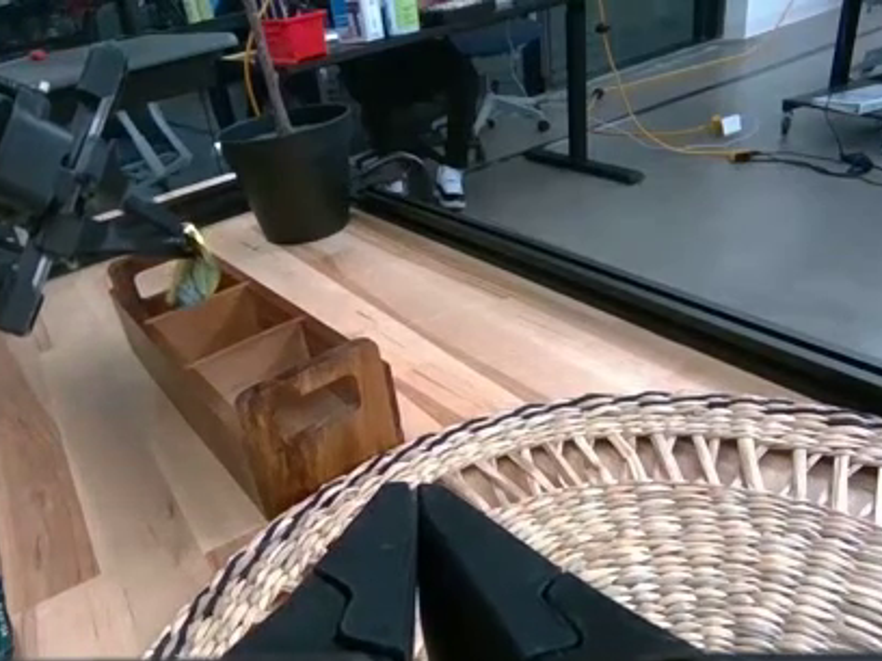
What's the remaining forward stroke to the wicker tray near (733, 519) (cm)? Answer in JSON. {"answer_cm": 13.7}
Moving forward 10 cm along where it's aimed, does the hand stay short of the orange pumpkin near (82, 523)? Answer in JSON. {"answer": null}
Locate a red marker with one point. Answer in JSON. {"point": null}
